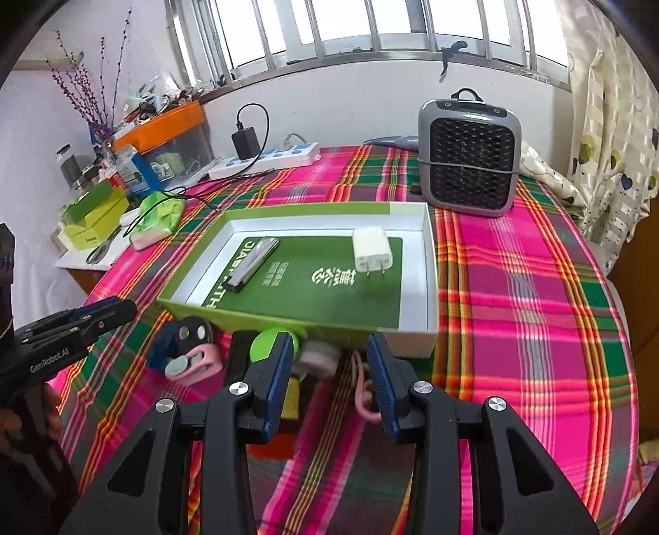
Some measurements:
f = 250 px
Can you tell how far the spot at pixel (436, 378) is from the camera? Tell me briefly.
From the viewpoint of this photo, the spot at pixel (436, 378) is 14.7 centimetres away.

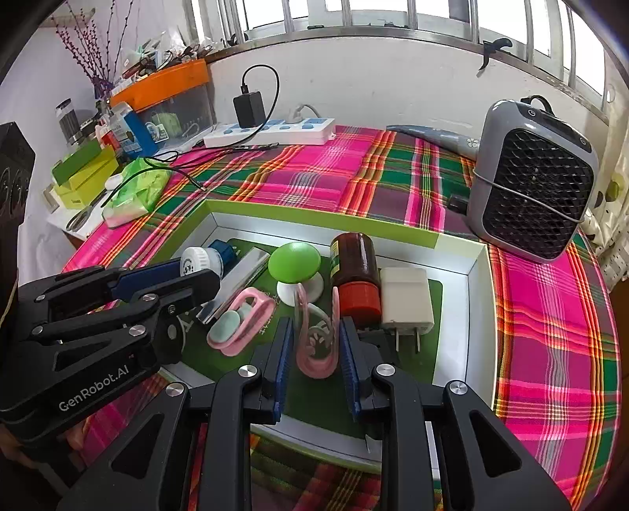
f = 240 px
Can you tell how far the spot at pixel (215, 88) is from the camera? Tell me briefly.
From the viewpoint of this photo, the spot at pixel (215, 88) is 51.0 centimetres away.

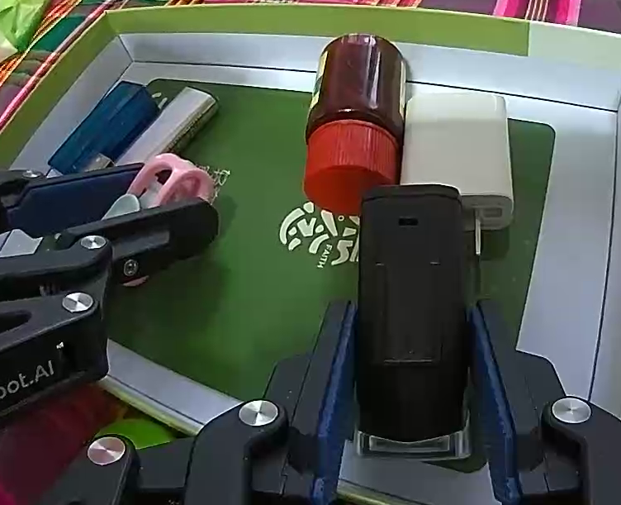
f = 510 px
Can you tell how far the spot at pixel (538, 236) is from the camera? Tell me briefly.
From the viewpoint of this photo, the spot at pixel (538, 236) is 14.0 centimetres away.

